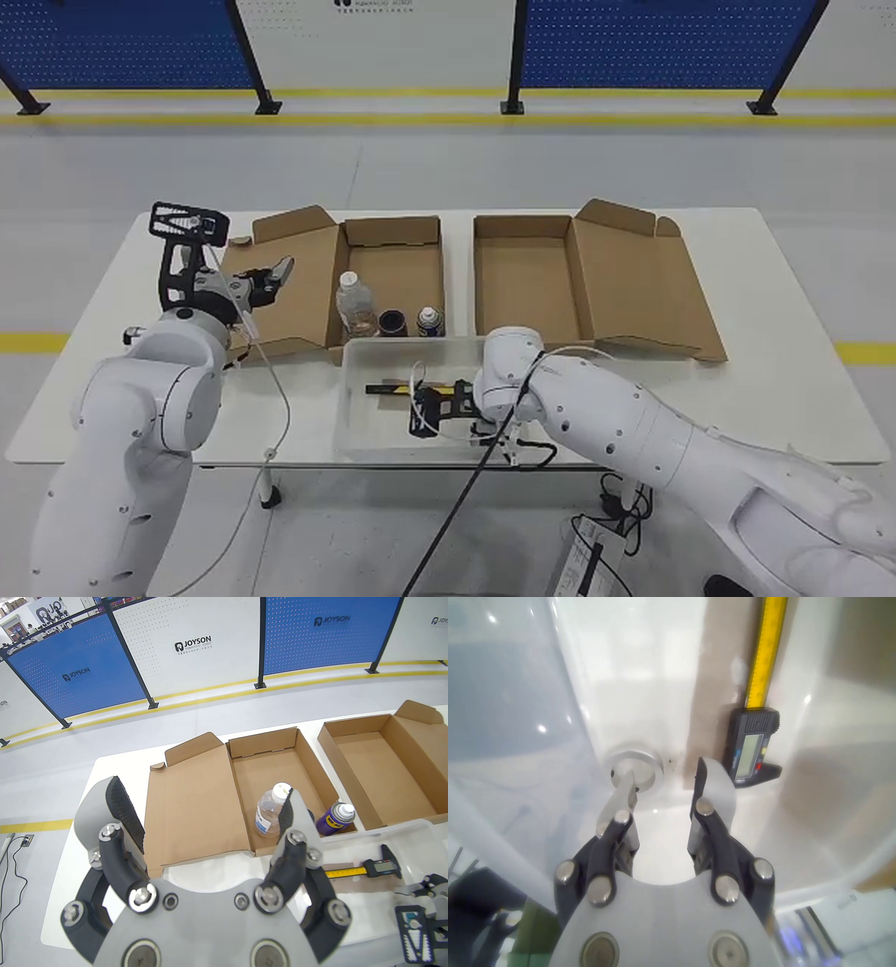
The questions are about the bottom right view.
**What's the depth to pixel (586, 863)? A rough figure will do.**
0.07 meters

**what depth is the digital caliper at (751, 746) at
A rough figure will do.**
0.13 meters

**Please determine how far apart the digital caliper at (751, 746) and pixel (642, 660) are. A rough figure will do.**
0.10 meters

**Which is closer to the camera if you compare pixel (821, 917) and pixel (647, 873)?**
pixel (647, 873)

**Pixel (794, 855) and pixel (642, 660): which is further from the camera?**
pixel (794, 855)

